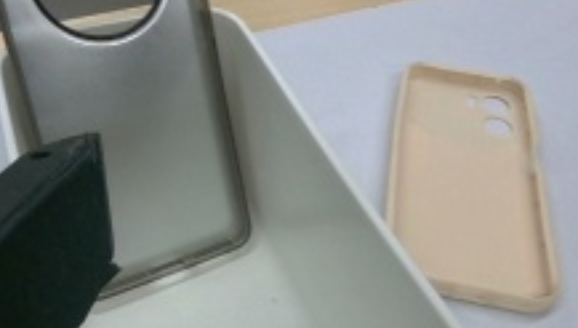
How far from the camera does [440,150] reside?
330 mm

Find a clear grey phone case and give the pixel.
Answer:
(118, 73)

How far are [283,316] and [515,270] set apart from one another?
113 millimetres

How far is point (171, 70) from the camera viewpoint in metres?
0.240

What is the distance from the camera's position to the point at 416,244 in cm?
28.1

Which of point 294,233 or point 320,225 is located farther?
point 294,233

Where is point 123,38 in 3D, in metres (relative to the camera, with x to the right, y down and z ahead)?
(-0.066, -0.050, 0.228)

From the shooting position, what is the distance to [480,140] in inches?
13.43

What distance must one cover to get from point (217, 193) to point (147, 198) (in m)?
0.031

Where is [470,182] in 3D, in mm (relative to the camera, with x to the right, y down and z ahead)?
(99, 10, 315)

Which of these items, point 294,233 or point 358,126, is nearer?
point 294,233

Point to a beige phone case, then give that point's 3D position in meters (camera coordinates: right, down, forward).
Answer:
(472, 185), at (0.100, 0.011, 0.312)

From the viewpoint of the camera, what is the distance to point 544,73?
1.305 ft

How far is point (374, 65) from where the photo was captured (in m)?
0.390

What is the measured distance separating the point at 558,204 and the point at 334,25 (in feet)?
0.665

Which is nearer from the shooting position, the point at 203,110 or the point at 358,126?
the point at 203,110

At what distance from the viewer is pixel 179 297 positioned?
0.830 ft

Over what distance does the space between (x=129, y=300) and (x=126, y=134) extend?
71mm

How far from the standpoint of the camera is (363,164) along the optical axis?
12.66 inches

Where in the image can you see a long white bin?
(342, 262)
